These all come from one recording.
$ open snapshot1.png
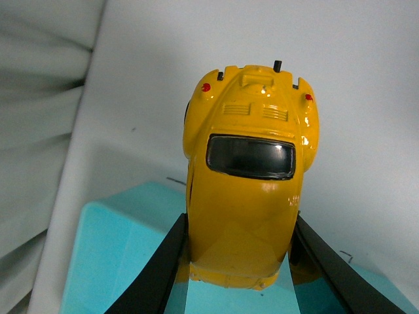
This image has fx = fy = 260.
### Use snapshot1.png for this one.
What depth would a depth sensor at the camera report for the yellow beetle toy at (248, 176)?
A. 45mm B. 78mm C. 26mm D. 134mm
B.

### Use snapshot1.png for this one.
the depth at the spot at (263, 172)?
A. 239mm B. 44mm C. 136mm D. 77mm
D.

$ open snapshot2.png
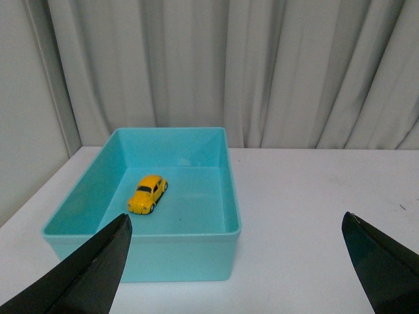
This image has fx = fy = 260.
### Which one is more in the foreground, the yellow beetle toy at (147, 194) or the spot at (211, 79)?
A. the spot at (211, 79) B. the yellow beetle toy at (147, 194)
B.

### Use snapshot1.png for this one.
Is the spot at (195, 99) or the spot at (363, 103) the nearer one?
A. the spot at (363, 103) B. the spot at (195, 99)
B.

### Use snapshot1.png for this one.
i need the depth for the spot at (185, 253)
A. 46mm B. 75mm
B.

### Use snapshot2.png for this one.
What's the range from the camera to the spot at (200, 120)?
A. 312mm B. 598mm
B.

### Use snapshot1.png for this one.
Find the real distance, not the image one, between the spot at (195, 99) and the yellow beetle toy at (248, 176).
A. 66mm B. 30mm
B.

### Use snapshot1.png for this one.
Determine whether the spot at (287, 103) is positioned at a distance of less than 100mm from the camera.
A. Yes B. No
A.

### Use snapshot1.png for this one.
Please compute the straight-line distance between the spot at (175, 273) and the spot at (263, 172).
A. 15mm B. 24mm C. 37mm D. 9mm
C.

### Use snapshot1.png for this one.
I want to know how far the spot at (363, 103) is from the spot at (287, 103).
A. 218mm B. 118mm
A.

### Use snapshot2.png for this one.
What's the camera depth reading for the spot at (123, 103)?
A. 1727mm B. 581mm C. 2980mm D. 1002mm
B.

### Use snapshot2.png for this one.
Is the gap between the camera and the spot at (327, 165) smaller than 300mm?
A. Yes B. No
B.

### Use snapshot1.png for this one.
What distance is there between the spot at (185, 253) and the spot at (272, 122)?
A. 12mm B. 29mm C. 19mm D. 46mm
D.

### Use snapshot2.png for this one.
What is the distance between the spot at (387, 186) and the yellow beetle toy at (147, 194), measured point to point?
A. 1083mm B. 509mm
B.

